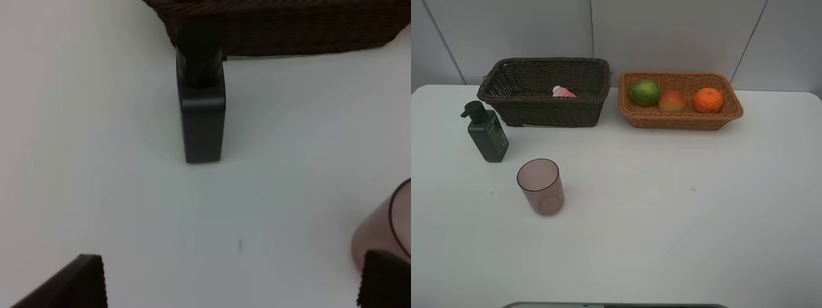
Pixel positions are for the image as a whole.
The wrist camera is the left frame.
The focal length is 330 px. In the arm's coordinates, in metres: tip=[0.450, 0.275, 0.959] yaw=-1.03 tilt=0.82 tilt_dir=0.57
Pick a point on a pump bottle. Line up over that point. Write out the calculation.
Pump bottle: at (201, 113)
Going straight down, the gripper lands at: (223, 293)
Error right in the picture ≈ -0.017 m
Error up in the picture ≈ 0.117 m
Picture right, in the arm's axes = (cos(yaw), sin(yaw)) = (cos(-1.03), sin(-1.03)) = (0.515, -0.857)
Picture up, in the arm's axes = (-sin(yaw), cos(yaw)) = (0.857, 0.515)
Move = error right * picture right + error up * picture up = -0.017 * (0.515, -0.857) + 0.117 * (0.857, 0.515) = (0.092, 0.075) m
Target = tip + move = (0.450, 0.275) + (0.092, 0.075) = (0.542, 0.350) m
Distance to move = sqrt(0.092^2 + 0.075^2) = 0.119 m
Lined up before the move (within 0.02 m)? 0.119 >= 0.02, so no
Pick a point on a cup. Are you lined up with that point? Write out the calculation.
Cup: at (401, 220)
Going straight down, the gripper lands at: (223, 293)
Error right in the picture ≈ 0.140 m
Error up in the picture ≈ 0.051 m
Picture right, in the arm's axes = (cos(yaw), sin(yaw)) = (cos(-1.03), sin(-1.03)) = (0.515, -0.857)
Picture up, in the arm's axes = (-sin(yaw), cos(yaw)) = (0.857, 0.515)
Move = error right * picture right + error up * picture up = 0.140 * (0.515, -0.857) + 0.051 * (0.857, 0.515) = (0.116, -0.094) m
Target = tip + move = (0.450, 0.275) + (0.116, -0.094) = (0.566, 0.181) m
Distance to move = sqrt(0.116^2 + (-0.094)^2) = 0.149 m
Lined up (within 0.02 m)? 0.149 >= 0.02, so no
